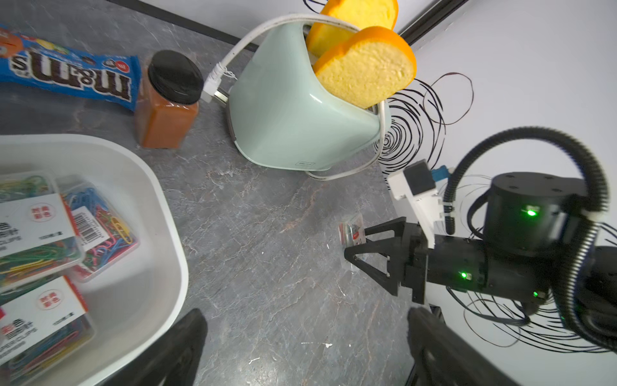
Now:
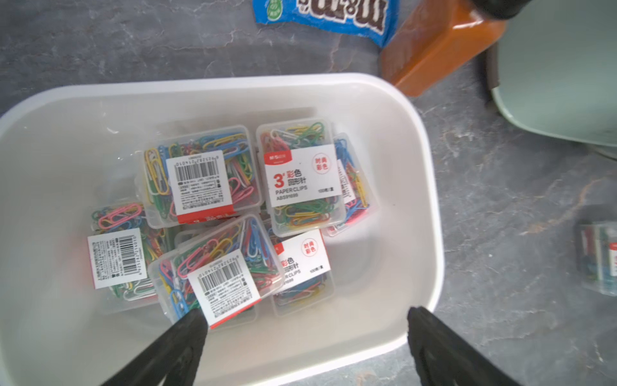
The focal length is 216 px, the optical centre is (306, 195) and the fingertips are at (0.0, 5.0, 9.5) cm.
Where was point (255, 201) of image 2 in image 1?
out of view
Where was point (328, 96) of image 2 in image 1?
[41, 152]
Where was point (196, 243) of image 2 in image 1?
out of view
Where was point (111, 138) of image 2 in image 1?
out of view
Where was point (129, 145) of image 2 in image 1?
out of view
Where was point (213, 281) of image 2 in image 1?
out of view
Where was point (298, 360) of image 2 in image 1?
out of view
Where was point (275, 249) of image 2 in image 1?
out of view
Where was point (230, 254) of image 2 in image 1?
out of view
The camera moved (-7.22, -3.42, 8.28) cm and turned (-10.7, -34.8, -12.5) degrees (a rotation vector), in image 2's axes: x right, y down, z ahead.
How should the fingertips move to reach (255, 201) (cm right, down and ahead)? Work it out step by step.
Match in image 1: out of view, so can't triangulate
Estimated depth ≈ 13.7 cm
Right of the camera = (x - centre x) · depth / focal length = (255 - 306) · 13.7 / 216 = -3.2 cm
Down from the camera = (y - centre y) · depth / focal length = (201 - 195) · 13.7 / 216 = 0.4 cm
Offset = (right, down, depth) - fingertips = (-3.2, 0.4, 13.7) - (0.0, 5.0, 9.5) = (-3.2, -4.6, 4.2) cm
Is that point where the fingertips would close? no
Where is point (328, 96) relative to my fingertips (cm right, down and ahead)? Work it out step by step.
Match in image 1: (41, 152)
Lens distortion: small
Without the rotation = (41, 152) rotated by (10.7, 34.8, 12.5) degrees = (250, 102)
Parallax in x = 250 - 328 = -78 px
Pixels from centre = 250 - 306 = -56 px
Depth = (focal length · move right - pixels from centre · move ahead) / parallax = (216 · (-7.22) - (-56) · 8.28) / (-78) = (-1559.52 - (-463.68)) / (-78) = -1095.84 / (-78) = 14.0 cm
Right of the camera ≈ 1.5 cm
Down from the camera ≈ -6.1 cm
Offset = (right, down, depth) - fingertips = (1.5, -6.1, 14.0) - (0.0, 5.0, 9.5) = (1.5, -11.1, 4.5) cm
Is that point where the fingertips would close? no
